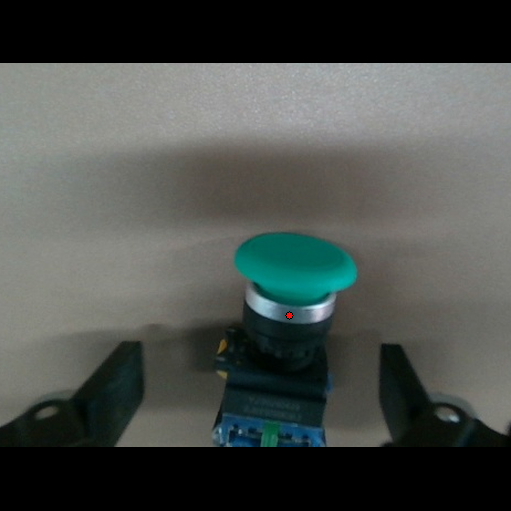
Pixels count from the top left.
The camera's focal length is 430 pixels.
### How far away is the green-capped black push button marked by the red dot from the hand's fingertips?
about 0.046 metres

